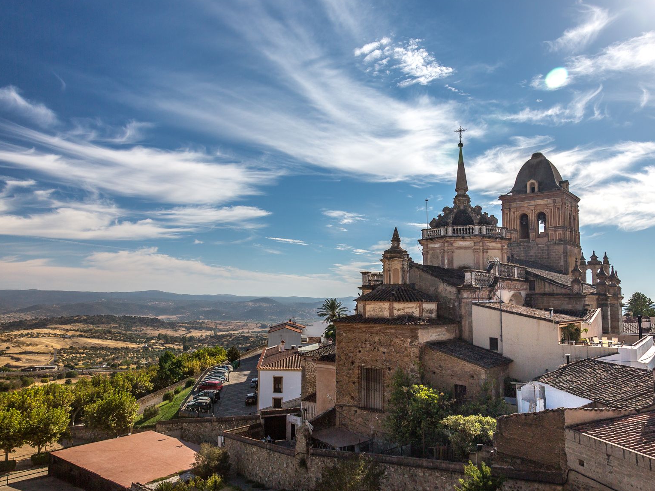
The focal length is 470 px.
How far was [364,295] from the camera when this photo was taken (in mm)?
25965

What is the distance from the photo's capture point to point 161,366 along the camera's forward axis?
53.9 meters

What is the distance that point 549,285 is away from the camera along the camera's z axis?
1327 inches

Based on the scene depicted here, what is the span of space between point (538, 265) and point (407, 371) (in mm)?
27556

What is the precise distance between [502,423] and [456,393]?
6.53m

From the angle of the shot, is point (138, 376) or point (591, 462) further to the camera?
point (138, 376)

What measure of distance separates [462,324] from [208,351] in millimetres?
44339

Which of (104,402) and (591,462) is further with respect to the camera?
(104,402)

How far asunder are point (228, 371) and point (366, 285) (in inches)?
1072

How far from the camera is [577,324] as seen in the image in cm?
2510

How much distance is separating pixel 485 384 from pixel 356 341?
674cm

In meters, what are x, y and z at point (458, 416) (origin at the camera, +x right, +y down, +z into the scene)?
(5.25, 6.88, 18.76)

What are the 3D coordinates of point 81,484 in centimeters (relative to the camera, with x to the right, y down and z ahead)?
(-1351, 1313, 2549)

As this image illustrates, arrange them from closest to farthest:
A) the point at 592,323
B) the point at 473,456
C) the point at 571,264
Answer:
1. the point at 473,456
2. the point at 592,323
3. the point at 571,264

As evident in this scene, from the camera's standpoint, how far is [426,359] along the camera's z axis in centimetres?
2328

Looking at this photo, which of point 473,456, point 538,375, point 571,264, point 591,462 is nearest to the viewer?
point 591,462

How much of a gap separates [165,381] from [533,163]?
4704 cm

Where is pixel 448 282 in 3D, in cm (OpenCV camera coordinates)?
(699, 215, 2691)

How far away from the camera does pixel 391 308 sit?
80.6 ft

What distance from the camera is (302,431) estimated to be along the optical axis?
68.7 ft

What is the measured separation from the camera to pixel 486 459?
16.5 metres

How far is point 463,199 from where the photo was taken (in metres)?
34.6
